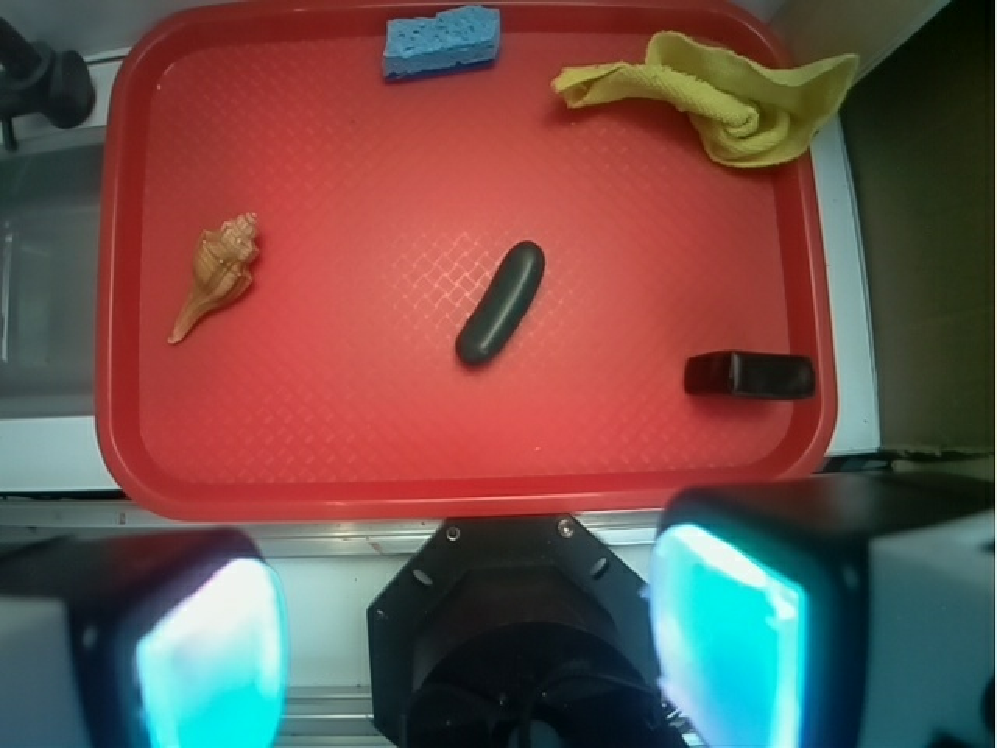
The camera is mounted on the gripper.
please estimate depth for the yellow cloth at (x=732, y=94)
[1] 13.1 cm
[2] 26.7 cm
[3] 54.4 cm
2
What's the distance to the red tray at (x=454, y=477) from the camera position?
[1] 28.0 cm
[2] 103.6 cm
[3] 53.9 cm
1
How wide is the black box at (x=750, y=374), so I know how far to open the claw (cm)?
2.3 cm
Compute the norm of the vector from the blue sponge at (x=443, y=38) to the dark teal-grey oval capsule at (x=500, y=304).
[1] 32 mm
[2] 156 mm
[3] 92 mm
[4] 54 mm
2
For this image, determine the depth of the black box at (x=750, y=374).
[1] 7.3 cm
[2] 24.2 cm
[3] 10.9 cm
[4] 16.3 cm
2
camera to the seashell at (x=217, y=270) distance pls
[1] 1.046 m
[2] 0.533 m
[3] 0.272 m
3
